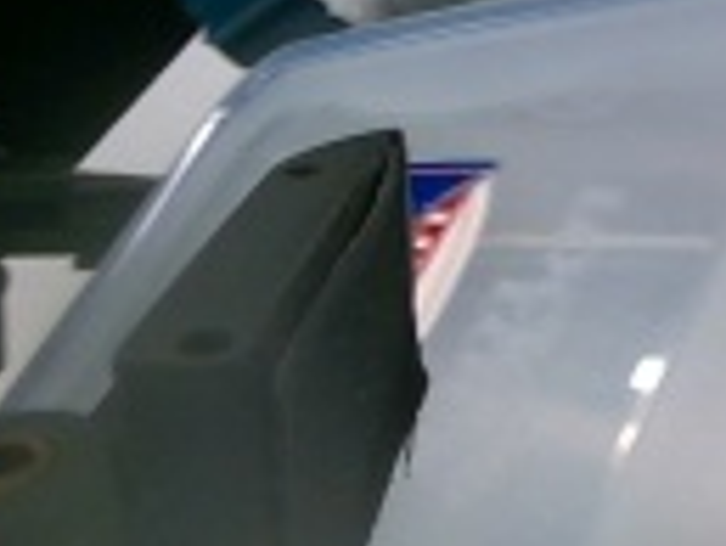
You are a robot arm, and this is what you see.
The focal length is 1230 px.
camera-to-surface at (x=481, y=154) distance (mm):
172
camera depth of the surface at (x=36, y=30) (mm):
1407
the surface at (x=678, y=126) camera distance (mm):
142
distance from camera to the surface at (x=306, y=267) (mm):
79
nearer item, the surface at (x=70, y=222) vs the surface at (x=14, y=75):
surface at (x=70, y=222)
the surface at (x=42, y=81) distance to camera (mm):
1421
